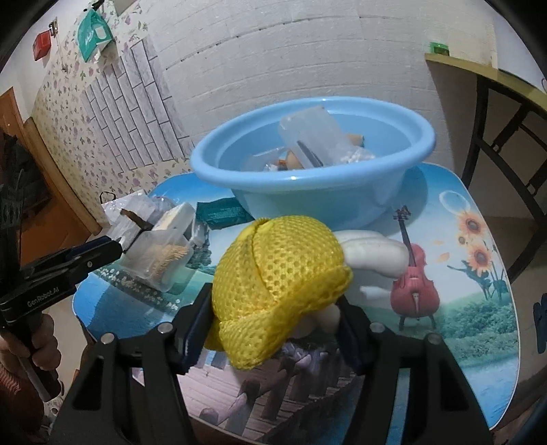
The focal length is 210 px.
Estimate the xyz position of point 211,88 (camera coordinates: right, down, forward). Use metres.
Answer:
(-0.212, -0.497, 0.588)

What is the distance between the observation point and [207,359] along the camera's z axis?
0.458 feet

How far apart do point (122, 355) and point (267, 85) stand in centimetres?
71.9

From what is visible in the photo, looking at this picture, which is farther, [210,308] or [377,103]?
[377,103]

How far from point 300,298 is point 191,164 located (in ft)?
0.498

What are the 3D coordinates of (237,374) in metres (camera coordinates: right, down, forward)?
(-0.025, 0.106, 0.127)

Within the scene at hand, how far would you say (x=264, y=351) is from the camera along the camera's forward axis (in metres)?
0.073

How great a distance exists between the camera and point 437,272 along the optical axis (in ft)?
0.462

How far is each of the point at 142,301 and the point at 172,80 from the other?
776 millimetres

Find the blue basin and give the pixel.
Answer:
(308, 192)

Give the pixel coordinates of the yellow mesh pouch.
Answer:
[277,270]

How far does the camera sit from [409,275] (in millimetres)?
150

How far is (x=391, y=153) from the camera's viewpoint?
21.3cm

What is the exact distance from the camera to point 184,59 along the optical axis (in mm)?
504

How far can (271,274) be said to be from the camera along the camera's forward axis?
0.284 feet

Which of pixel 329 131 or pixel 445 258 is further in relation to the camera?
pixel 329 131

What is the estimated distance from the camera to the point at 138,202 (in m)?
0.250

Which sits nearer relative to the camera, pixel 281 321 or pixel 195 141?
pixel 281 321
